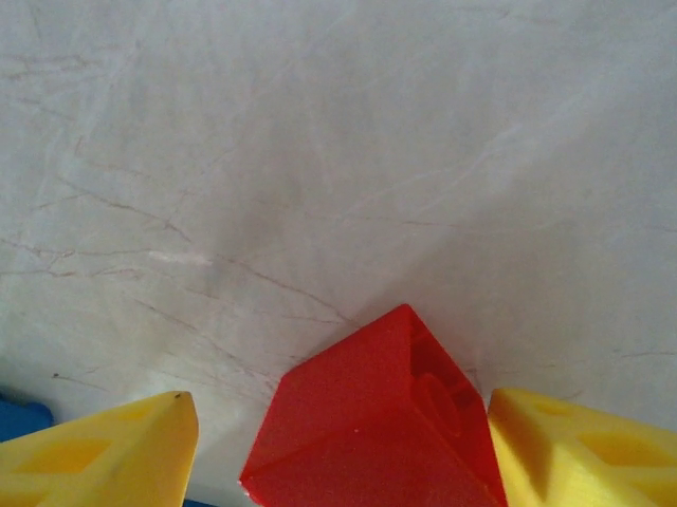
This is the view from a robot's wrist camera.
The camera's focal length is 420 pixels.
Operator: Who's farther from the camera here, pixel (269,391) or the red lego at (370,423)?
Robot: pixel (269,391)
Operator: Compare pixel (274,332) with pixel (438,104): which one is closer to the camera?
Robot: pixel (438,104)
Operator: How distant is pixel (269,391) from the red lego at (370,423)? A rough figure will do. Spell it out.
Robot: five centimetres
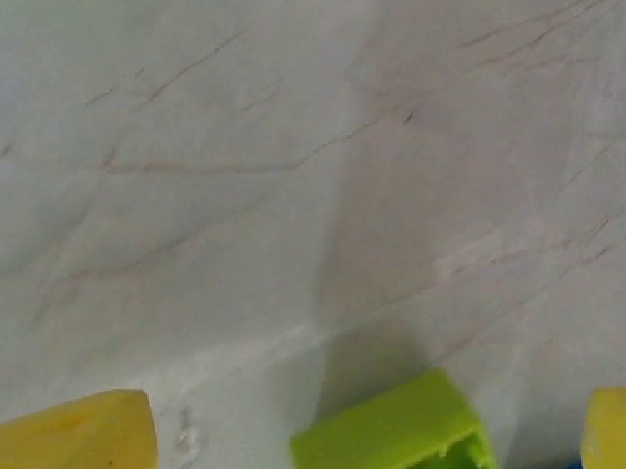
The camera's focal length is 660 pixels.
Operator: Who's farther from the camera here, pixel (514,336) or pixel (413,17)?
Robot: pixel (514,336)
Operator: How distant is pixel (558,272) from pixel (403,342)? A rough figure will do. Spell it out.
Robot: three centimetres
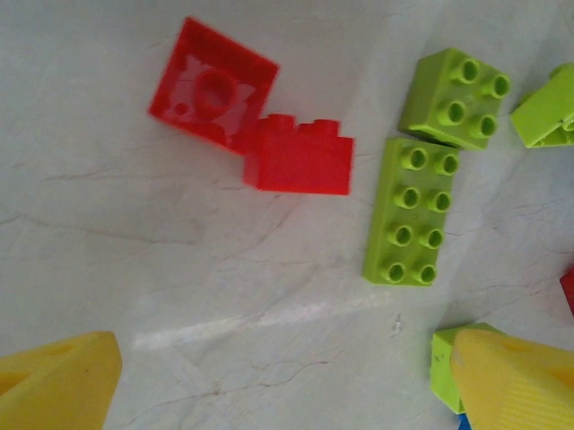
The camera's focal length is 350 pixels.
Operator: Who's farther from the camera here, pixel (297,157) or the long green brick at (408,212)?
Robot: the long green brick at (408,212)
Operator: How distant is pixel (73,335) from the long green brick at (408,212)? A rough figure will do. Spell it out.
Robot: fourteen centimetres
